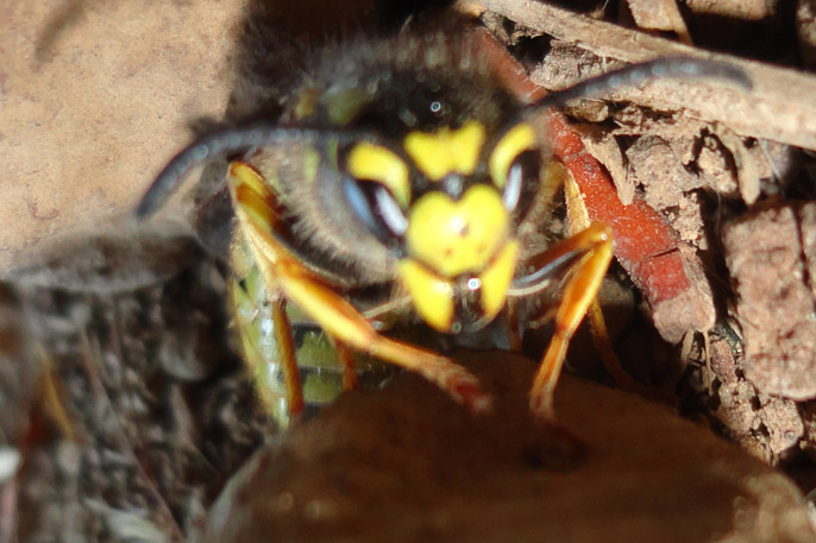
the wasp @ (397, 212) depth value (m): 0.03
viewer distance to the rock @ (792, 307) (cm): 3
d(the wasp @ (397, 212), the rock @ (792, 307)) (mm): 11
